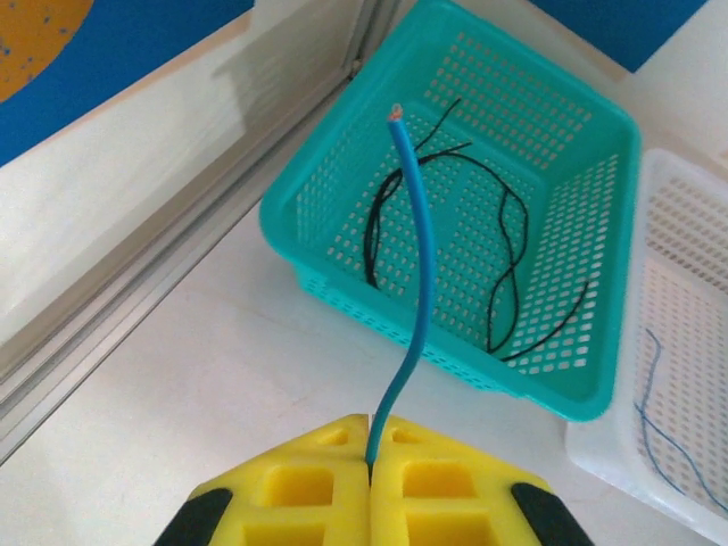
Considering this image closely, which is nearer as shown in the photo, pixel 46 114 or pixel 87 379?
pixel 46 114

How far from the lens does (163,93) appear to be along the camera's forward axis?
28.9 centimetres

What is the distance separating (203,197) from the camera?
39.0 cm

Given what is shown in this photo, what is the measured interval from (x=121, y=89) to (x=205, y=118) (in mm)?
106

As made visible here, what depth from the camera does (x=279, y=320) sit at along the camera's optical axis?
14.02 inches

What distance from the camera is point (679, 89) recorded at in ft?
1.462

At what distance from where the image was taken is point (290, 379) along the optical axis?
33.8 cm

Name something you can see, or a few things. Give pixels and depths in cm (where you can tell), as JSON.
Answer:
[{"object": "thin blue wire", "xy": [425, 253]}, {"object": "teal plastic basket", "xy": [342, 274], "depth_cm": 27.4}]

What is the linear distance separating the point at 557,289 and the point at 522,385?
14.9 cm

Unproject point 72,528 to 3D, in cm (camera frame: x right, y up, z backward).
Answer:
(-17.2, -15.1, -26.1)

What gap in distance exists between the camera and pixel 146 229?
0.365 meters

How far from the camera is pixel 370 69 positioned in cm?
36.3

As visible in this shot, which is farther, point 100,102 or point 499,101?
point 499,101

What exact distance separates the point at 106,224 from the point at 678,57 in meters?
0.530

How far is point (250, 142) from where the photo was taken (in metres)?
0.448

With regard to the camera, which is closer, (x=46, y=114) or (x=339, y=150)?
(x=46, y=114)

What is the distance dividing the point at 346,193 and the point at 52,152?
0.781ft

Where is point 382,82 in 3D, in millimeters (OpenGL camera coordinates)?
(16, 164, -385)
